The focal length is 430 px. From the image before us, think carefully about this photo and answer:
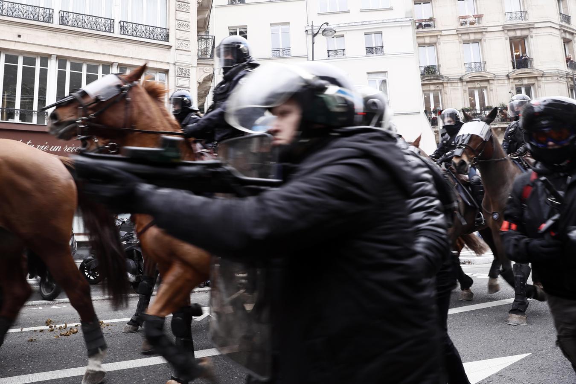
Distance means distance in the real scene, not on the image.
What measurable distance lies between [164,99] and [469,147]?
3.92m

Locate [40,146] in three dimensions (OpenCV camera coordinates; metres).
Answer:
(-8.76, -1.61, 15.09)

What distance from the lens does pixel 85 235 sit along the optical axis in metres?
3.77

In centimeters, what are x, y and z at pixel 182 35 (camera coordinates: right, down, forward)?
(-426, -633, 1719)

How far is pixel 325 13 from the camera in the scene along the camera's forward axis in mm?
25547

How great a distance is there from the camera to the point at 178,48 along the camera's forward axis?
55.8 feet

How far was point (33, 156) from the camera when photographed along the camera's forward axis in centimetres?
367

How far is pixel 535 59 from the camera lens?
33031 millimetres

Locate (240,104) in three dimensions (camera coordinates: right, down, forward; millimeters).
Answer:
(-170, -316, 1534)

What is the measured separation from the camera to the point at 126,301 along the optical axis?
12.6 feet

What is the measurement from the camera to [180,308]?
3236 mm

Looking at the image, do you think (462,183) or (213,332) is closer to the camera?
(213,332)

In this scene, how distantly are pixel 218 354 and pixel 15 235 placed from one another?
6.92 ft

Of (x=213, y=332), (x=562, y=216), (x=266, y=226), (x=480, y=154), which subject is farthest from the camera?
(x=480, y=154)

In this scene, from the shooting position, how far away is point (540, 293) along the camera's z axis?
307cm

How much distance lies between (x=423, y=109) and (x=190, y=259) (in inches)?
930

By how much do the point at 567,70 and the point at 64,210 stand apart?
1550 inches

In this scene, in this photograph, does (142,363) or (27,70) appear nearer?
(142,363)

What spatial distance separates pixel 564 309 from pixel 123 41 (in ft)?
56.2

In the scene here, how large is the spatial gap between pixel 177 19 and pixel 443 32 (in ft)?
78.3

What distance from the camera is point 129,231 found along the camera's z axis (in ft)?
31.9

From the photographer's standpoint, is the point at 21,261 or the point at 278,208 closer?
the point at 278,208

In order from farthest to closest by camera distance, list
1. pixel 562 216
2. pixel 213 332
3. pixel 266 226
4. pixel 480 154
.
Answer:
pixel 480 154, pixel 562 216, pixel 213 332, pixel 266 226
